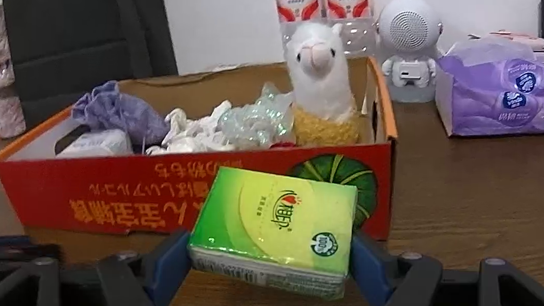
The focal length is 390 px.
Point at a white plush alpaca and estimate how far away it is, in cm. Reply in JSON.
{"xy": [316, 61], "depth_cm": 28.7}
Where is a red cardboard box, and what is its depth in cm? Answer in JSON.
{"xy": [107, 194], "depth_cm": 25.4}
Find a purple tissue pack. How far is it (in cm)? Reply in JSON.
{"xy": [491, 85], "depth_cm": 32.6}
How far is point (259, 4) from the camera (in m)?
0.521
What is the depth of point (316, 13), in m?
0.461
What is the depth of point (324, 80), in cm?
29.6
